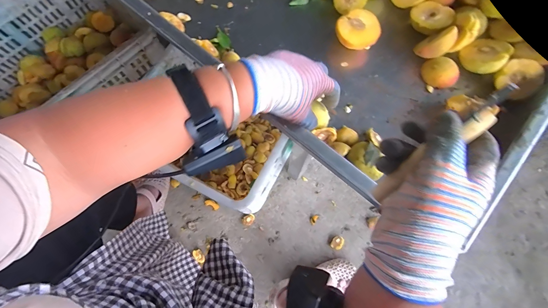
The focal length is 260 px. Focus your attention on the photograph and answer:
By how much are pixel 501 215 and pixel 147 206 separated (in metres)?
1.03

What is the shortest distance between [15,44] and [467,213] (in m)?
1.12

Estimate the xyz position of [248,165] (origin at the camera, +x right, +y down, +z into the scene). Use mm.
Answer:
(-69, 30, 698)

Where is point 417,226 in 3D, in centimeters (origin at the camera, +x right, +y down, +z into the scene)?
(9.7, 4.9, 17.8)

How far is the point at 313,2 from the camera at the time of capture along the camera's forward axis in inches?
19.47

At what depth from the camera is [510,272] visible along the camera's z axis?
2.444ft

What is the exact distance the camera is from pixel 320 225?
783 mm

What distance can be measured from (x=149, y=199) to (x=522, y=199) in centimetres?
109.2

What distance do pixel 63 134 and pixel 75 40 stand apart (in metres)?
0.77

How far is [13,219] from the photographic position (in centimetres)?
18.6

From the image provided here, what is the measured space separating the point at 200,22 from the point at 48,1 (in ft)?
2.01

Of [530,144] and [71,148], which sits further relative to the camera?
[530,144]

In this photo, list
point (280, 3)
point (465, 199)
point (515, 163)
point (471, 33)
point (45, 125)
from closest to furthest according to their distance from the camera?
1. point (465, 199)
2. point (45, 125)
3. point (515, 163)
4. point (471, 33)
5. point (280, 3)

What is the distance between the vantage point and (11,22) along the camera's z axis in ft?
2.38

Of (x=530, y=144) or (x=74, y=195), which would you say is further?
(x=530, y=144)

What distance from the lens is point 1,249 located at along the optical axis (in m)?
0.19

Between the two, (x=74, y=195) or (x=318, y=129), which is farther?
(x=318, y=129)

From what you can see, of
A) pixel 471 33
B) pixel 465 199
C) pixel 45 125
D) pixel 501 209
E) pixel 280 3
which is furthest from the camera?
pixel 501 209

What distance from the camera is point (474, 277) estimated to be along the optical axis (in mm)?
753

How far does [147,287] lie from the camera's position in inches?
14.43

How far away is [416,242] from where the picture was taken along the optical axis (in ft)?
0.58

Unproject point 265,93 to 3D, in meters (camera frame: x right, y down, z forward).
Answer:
(-0.009, -0.062, 0.265)

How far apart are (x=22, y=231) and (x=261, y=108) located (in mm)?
218
